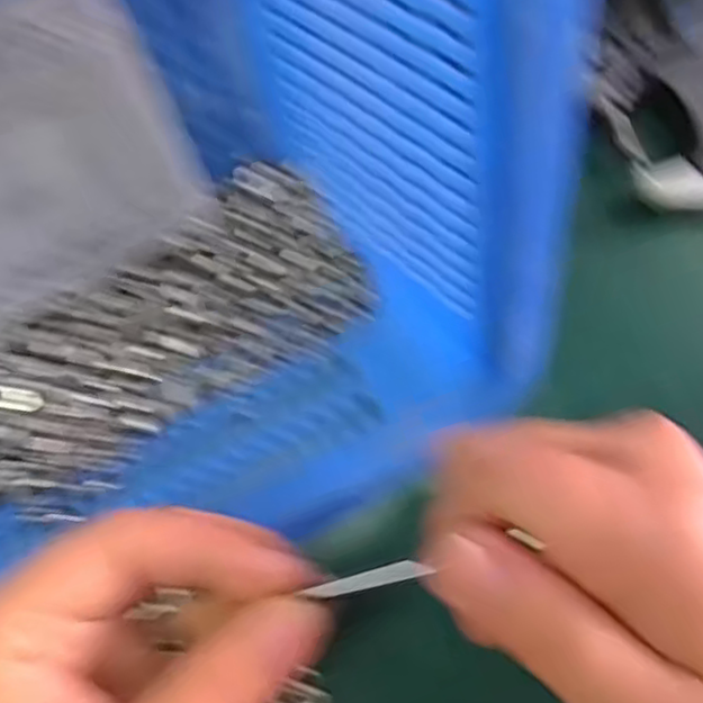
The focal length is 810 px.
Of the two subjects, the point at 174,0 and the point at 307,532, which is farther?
the point at 307,532

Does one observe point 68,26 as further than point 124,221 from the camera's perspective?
No

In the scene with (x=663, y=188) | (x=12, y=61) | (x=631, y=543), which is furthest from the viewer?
(x=663, y=188)

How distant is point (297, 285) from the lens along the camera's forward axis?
0.26 m

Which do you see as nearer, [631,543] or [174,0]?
[631,543]

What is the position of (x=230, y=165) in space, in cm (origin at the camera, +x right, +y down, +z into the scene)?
(-3.9, -5.8, 25.1)

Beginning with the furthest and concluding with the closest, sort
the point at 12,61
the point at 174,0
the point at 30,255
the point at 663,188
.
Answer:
the point at 663,188 → the point at 30,255 → the point at 174,0 → the point at 12,61

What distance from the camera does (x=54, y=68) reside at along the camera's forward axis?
192 mm

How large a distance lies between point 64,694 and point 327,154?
0.546 feet

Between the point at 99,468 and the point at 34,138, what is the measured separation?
0.324 ft

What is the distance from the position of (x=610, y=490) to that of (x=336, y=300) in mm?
123

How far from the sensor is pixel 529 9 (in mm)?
146

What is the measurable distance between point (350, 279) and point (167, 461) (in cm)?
8.1

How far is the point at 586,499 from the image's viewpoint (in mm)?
155

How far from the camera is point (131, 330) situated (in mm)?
256

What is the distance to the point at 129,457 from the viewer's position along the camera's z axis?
0.24 metres

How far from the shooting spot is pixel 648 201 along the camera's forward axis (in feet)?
0.91

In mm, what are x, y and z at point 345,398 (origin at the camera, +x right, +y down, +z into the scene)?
(-2, 15, 253)

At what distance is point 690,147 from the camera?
28.3 centimetres

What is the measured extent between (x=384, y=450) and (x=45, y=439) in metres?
0.10

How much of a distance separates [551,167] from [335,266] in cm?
9.4

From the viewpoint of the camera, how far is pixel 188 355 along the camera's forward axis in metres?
0.26

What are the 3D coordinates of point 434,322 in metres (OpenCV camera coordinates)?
(0.025, -0.009, 0.252)
